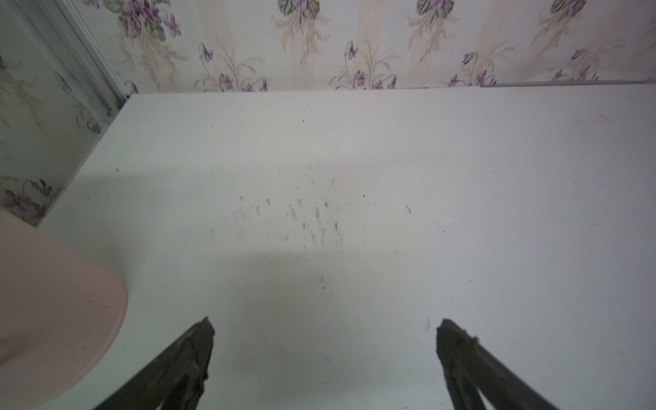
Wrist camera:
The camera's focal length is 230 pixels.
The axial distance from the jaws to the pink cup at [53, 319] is 25 mm.
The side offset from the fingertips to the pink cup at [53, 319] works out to 151 mm left.
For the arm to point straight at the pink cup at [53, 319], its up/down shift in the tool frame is 25 mm down.
